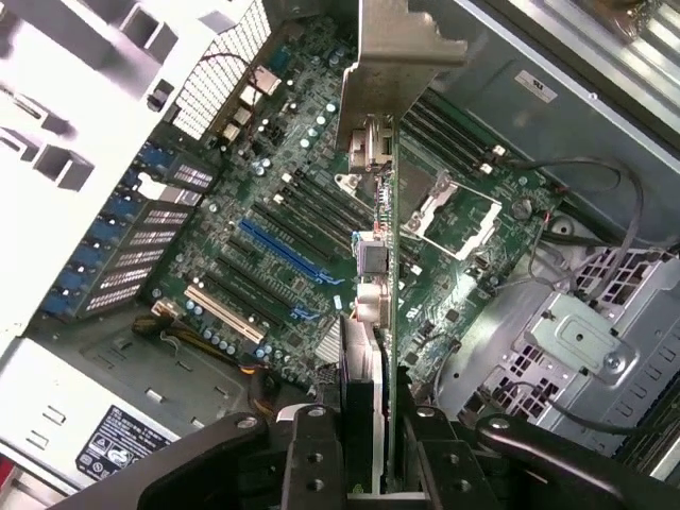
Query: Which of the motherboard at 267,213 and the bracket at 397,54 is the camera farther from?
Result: The motherboard is further away.
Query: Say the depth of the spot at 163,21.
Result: 36.3 centimeters from the camera.
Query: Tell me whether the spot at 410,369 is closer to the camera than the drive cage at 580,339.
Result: no
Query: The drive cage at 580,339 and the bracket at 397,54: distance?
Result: It comes to 32.4 centimeters.
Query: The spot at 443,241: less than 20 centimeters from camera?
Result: no
